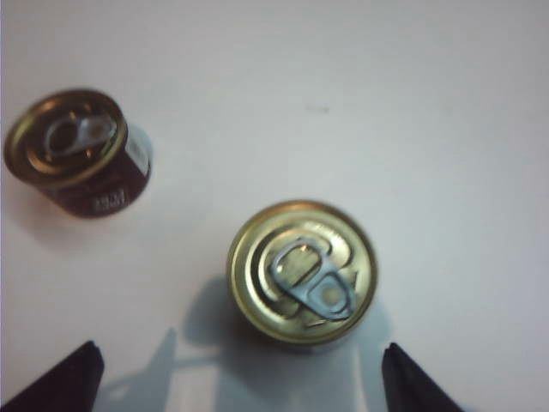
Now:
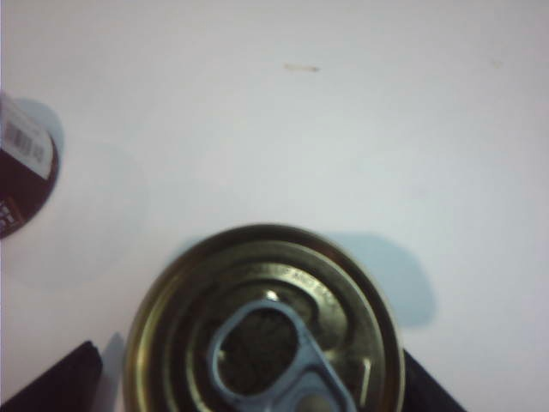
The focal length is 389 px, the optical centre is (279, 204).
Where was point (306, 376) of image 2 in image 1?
[327, 277]
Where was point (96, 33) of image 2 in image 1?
[172, 78]
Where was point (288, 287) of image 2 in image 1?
[316, 234]
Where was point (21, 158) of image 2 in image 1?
[136, 160]
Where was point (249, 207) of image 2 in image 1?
[282, 199]
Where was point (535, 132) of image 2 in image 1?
[471, 158]
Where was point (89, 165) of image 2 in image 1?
[171, 168]
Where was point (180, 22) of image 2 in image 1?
[232, 74]
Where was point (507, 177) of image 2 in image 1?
[451, 186]
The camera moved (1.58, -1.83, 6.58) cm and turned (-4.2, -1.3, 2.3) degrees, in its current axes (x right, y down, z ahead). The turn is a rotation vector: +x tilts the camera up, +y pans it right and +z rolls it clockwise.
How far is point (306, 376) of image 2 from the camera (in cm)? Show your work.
Same point in image 1: (327, 277)
Lens distortion: small
Without the rotation = (327, 277) rotated by (4.2, 1.3, -2.3) degrees = (338, 246)
Disparity in y = 246 - 376 = -130 px
Pixels from centre = 246 - 204 = 42 px
Depth = (focal length * move down - pixels from centre * move ahead) / disparity = (389 * (-1.83) - 42 * 6.58) / (-130) = (-711.87 - 276.36) / (-130) = -988.23 / (-130) = 7.6 cm
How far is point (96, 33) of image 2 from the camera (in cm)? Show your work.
Same point in image 1: (172, 78)
Lens distortion: small
Without the rotation = (172, 78) rotated by (4.2, 1.3, -2.3) degrees = (173, 51)
Disparity in x = 173 - 96 = 77 px
Pixels from centre = 173 - 279 = -106 px
Depth = (focal length * move right - pixels from centre * move ahead) / disparity = (389 * 1.58 - (-106) * 6.58) / 77 = (614.62 - (-697.48)) / 77 = 1312.1 / 77 = 17.0 cm
